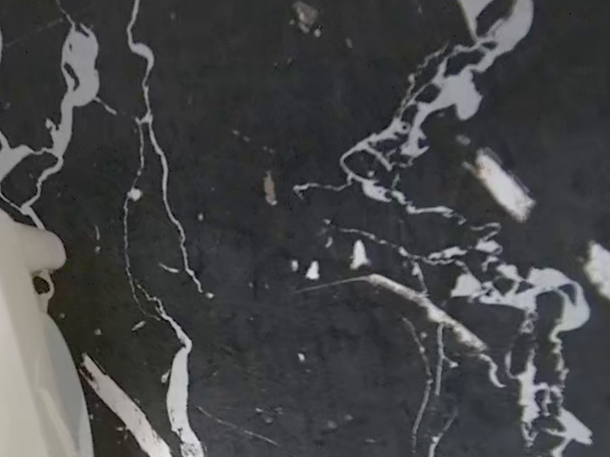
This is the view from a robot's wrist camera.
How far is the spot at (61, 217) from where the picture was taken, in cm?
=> 18.0 cm
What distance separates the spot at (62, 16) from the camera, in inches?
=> 7.2 in
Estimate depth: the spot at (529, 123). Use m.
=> 0.197 m
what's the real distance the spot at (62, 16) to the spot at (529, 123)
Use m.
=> 0.128 m
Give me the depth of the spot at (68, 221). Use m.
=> 0.180 m
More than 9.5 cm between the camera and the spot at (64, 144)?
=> yes
